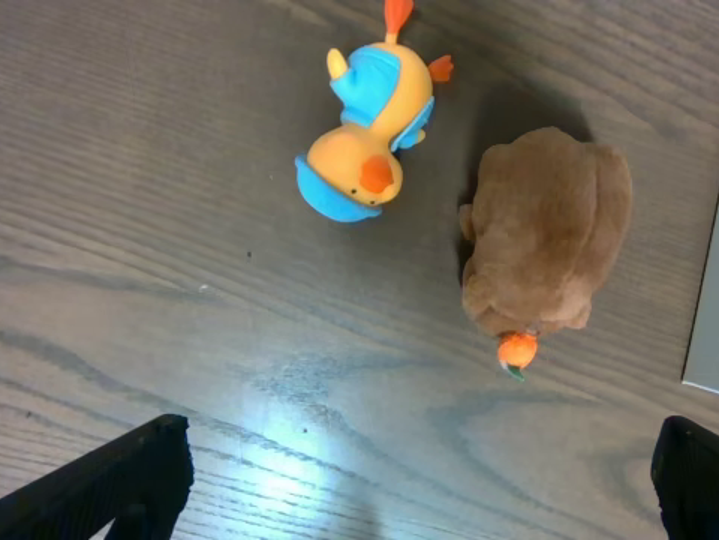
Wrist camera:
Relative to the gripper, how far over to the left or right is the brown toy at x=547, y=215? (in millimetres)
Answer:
right 61 millimetres
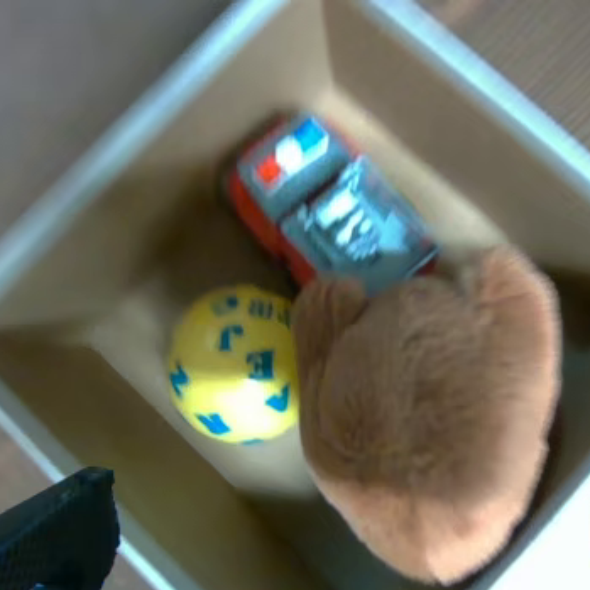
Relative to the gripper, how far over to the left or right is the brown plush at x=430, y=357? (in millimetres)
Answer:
right 23 millimetres
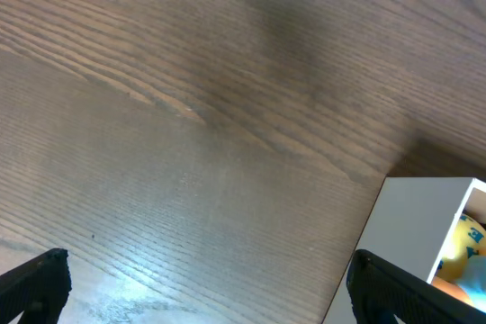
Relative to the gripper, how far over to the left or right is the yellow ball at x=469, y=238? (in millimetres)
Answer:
right 226 millimetres
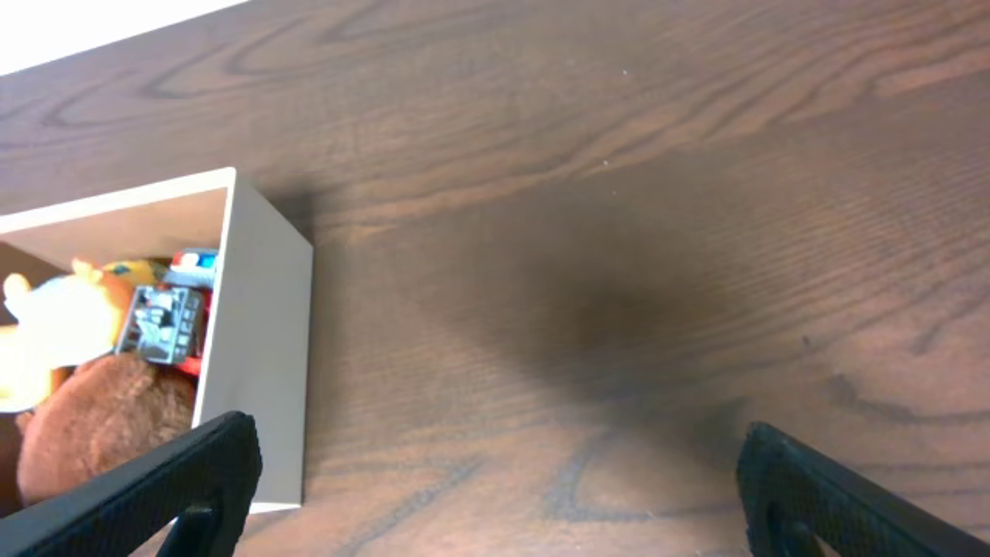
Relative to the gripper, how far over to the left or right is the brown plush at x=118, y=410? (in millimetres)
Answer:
left 195 millimetres
